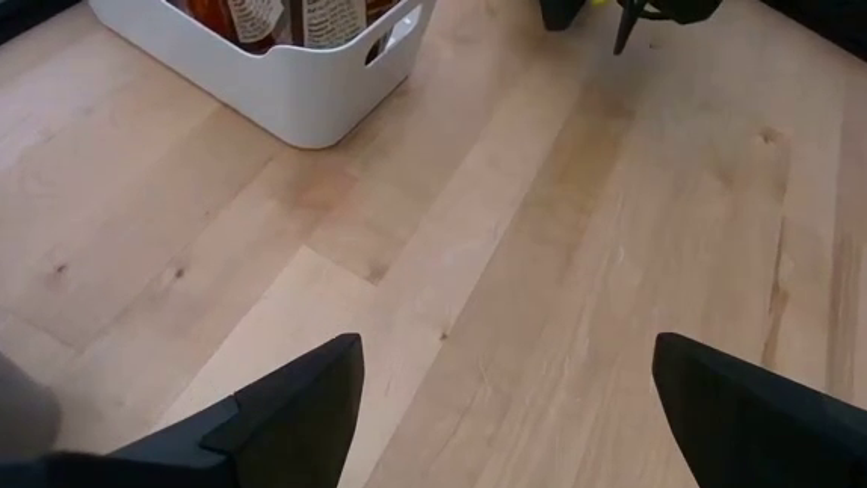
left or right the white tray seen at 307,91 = left
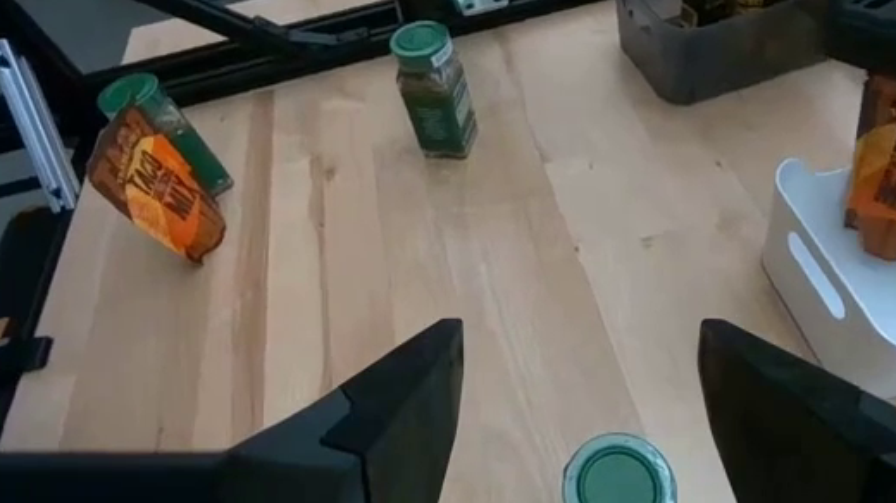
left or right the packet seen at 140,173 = left
